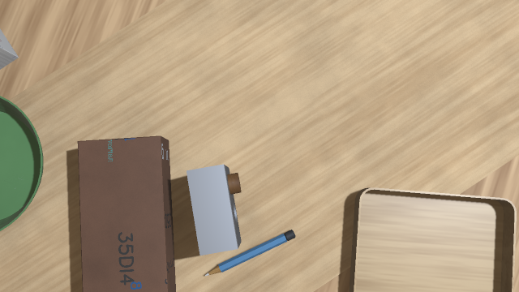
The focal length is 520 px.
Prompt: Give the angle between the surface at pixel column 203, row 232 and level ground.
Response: Around 0°

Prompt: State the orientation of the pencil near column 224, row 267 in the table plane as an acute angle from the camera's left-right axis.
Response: Around 25°

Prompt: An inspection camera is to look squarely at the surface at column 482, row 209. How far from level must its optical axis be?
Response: Around 90°

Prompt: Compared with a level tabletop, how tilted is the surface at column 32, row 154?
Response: Around 0°

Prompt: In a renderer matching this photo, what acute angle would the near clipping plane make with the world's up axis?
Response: Around 85°

